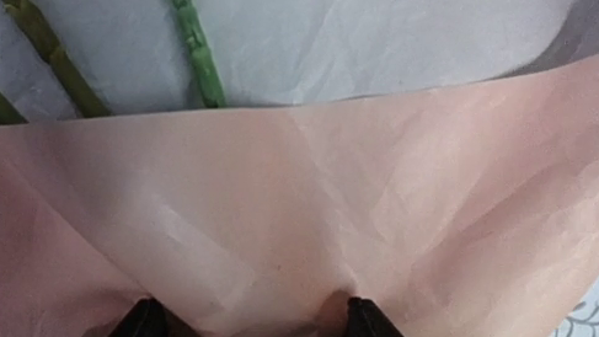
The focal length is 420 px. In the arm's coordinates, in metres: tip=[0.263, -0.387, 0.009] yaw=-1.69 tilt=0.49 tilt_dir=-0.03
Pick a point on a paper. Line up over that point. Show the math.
Paper: pixel (448, 206)
Spot straight below the gripper: (256, 319)
Offset right in the picture ≈ 0.045 m
Offset up in the picture ≈ 0.029 m
Picture right, in the arm's axes = (cos(yaw), sin(yaw)) = (cos(-1.69), sin(-1.69)) = (-0.119, -0.993)
Picture up, in the arm's axes = (-sin(yaw), cos(yaw)) = (0.993, -0.119)
Move = offset right × picture right + offset up × picture up = 0.045 × (-0.119, -0.993) + 0.029 × (0.993, -0.119) = (0.023, -0.048) m
Goal = tip + move = (0.263, -0.387) + (0.023, -0.048) = (0.286, -0.435) m
Length of the move = √(0.023² + (-0.048)²) = 0.053 m
Lined up before moving (within 0.02 m)? 0.053 ≥ 0.02, so no
